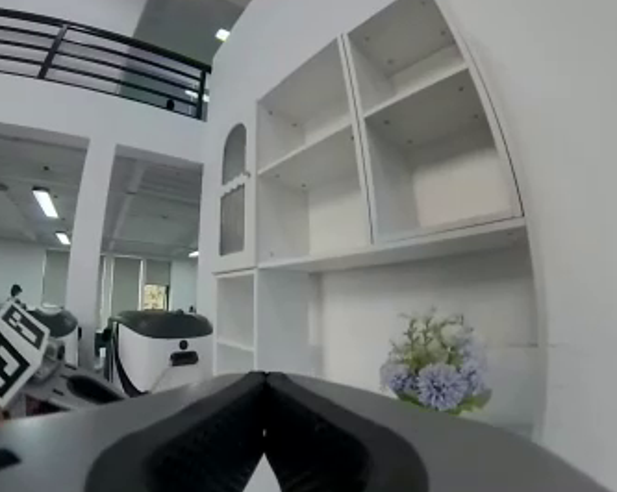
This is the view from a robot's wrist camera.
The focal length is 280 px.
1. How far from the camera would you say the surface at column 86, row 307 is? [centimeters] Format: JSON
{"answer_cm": 151}
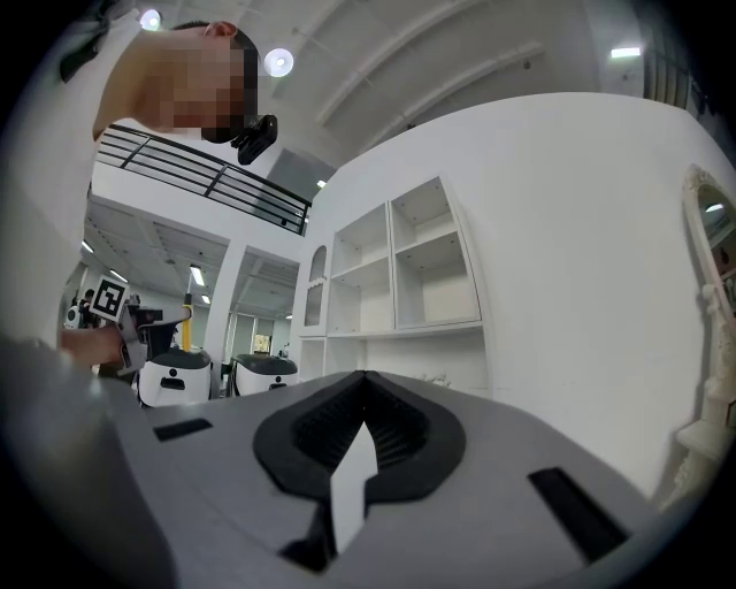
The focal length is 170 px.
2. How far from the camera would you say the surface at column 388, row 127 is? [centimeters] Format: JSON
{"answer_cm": 330}
